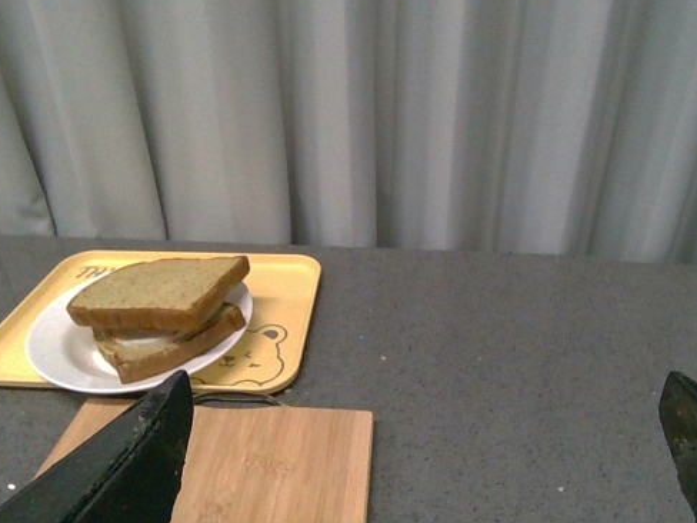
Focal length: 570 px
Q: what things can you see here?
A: there's a sandwich, a white plate, a yellow tray, a wooden board, a grey curtain and parts of a dark gripper.
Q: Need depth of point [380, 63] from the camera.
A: 63.5 cm
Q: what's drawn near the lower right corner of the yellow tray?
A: it's a simple line drawing of a cartoon bear.
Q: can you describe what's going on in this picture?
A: a sandwich on a white plate sits on a yellow tray on a dark grey speckled surface, with a wooden board in front of it. a light grey curtain hangs behind everything. dark gripper fingers poke in at the lower left and right edges.
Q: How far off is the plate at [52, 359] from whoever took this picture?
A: 50.5 cm
